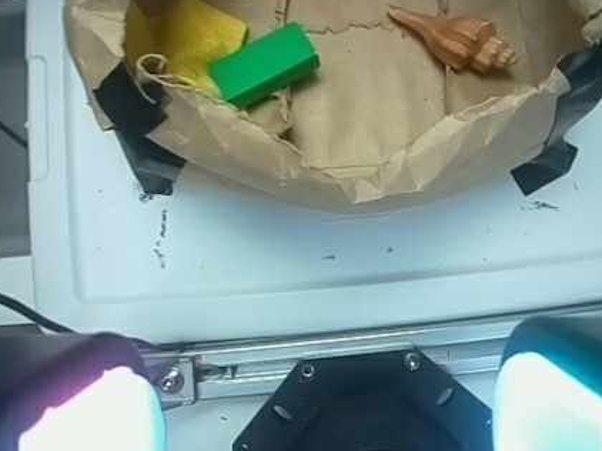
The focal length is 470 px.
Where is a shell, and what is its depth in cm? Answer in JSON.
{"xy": [458, 39], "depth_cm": 27.1}
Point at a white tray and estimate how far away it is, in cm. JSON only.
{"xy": [374, 261], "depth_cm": 29.1}
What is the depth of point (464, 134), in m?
0.180
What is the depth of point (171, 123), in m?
0.181
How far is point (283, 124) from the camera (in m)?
0.284
